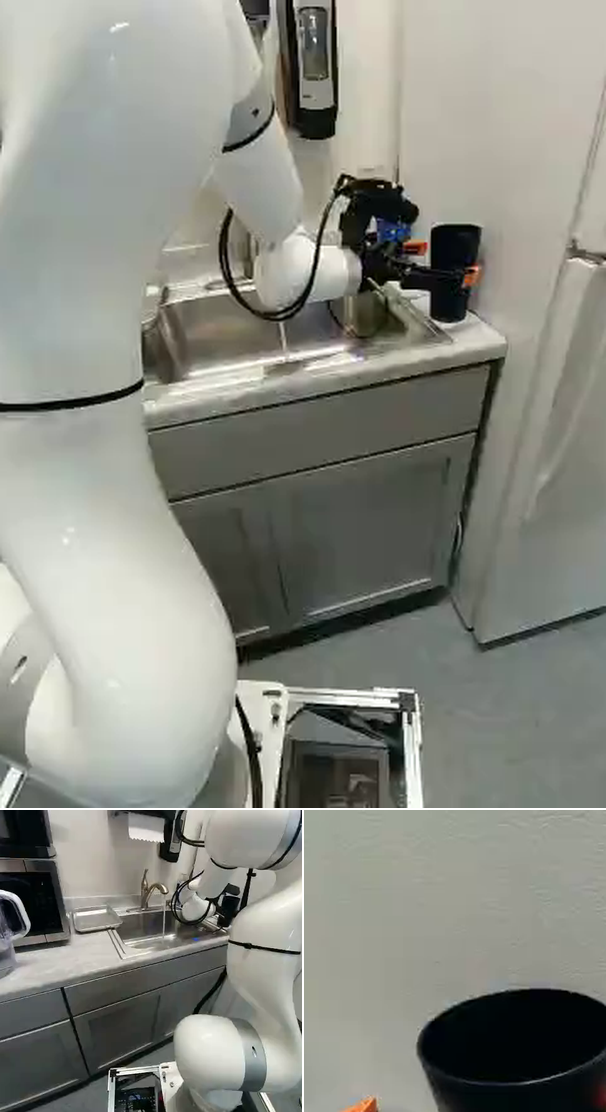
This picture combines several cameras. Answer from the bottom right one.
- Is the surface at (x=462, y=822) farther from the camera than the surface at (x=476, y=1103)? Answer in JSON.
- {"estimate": true}
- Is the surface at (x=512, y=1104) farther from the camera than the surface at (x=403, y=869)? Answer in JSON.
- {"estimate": false}
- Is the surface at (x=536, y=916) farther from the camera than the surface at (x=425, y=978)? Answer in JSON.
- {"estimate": false}
